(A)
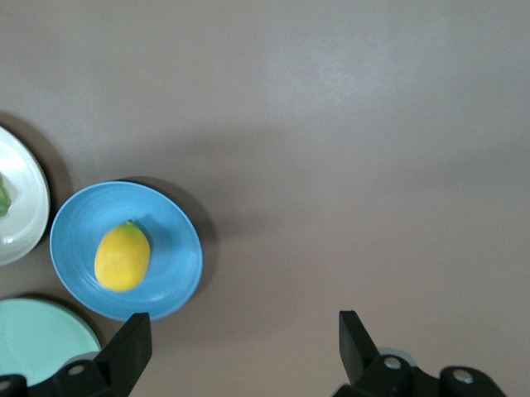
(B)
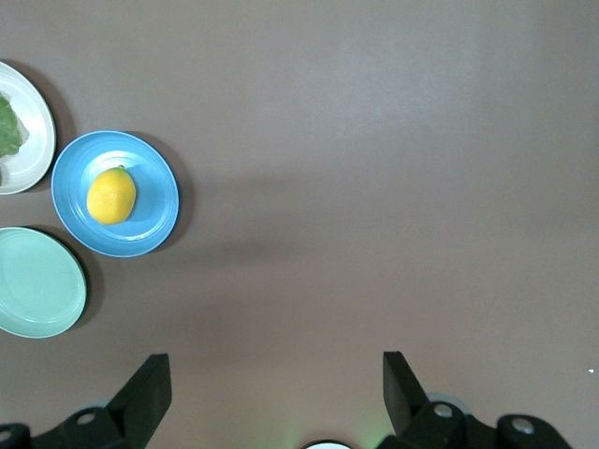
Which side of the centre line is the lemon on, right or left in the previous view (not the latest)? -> left
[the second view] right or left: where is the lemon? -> left
